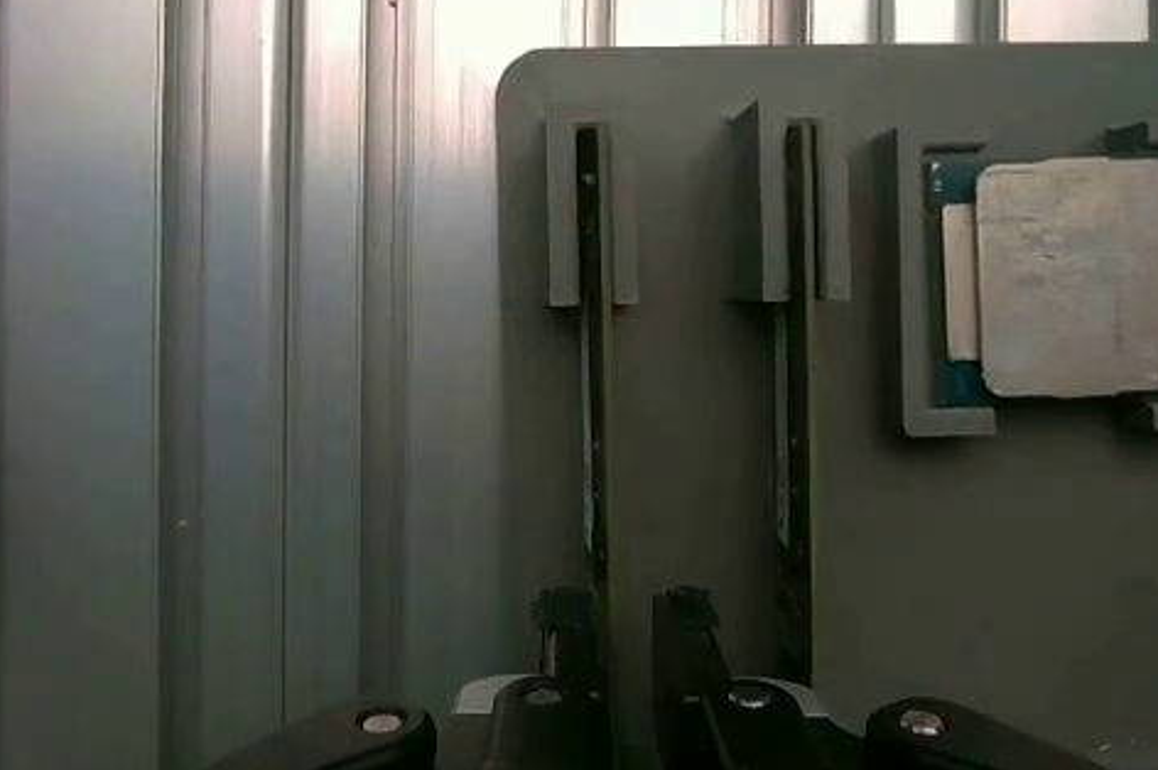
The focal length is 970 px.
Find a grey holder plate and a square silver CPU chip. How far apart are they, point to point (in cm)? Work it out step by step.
Grey holder plate: pixel (722, 503), depth ≈ 18.5 cm
Square silver CPU chip: pixel (1078, 280), depth ≈ 17.4 cm
Difference in the image plane ≈ 7.6 cm
Depth difference = 18.5 - 17.4 = 1.1 cm
Distance = √(difference in the image plane² + depth difference²) = √(7.6² + 1.1²) = 7.7 cm
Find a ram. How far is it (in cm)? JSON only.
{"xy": [592, 432], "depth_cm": 17.7}
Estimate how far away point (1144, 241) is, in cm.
17.4
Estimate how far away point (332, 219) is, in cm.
19.2
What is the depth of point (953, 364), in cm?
17.6
